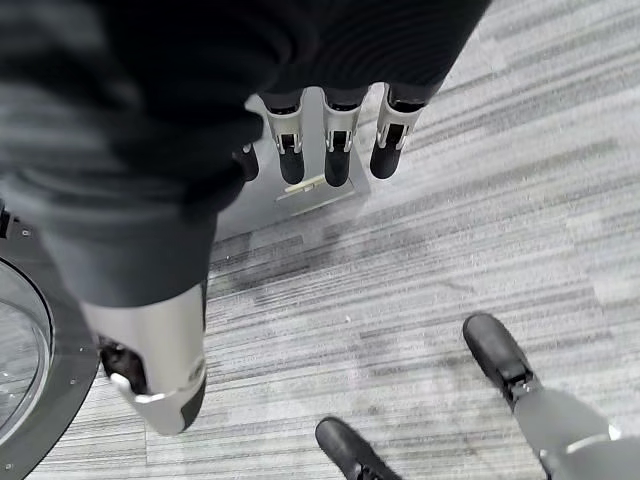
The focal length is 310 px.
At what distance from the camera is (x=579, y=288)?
52.2cm

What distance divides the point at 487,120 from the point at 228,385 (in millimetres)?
767

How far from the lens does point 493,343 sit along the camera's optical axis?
0.491m

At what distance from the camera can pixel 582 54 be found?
0.575 m

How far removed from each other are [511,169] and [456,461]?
53.3cm

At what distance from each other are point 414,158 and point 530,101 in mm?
228

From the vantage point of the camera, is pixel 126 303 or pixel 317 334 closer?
pixel 126 303

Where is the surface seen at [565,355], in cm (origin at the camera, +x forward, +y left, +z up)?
(51.4, -42.7, -16.7)

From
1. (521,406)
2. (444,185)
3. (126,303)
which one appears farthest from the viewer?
(444,185)

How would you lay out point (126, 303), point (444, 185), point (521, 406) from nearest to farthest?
1. point (126, 303)
2. point (521, 406)
3. point (444, 185)

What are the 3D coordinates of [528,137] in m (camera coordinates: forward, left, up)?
(0.585, -0.416, 0.217)

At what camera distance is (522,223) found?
1.856 feet

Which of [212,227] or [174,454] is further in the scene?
[174,454]

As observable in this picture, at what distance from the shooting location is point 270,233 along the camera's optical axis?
0.728 meters

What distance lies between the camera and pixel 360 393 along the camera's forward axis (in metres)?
0.609

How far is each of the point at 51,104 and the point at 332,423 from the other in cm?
64.1

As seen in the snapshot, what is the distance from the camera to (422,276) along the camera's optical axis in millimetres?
606

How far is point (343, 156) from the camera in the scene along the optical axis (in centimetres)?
18.3

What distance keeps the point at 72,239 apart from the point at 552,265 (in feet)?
2.209

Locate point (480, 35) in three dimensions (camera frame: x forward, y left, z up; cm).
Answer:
(64.2, -35.9, 44.7)

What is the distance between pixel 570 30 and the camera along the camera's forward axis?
1.932 ft

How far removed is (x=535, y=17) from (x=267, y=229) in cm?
69.1

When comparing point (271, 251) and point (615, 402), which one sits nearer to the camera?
point (615, 402)
